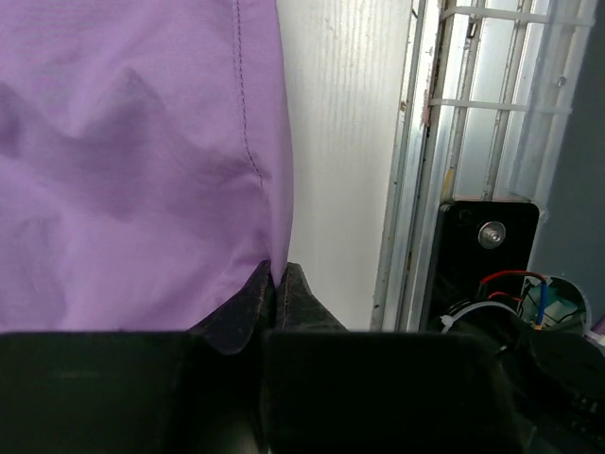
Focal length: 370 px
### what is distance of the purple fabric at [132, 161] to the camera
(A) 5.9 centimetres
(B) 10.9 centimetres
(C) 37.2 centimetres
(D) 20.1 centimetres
D

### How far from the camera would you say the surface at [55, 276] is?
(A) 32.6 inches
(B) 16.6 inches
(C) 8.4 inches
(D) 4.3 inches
C

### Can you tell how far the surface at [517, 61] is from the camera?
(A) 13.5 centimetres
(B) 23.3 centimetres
B

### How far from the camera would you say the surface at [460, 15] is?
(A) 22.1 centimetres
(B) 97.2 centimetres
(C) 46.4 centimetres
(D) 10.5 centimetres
A

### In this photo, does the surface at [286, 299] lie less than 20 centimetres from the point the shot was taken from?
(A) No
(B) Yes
B

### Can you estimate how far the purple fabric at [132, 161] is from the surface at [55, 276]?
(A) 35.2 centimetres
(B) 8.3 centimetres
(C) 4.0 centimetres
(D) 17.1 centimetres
B

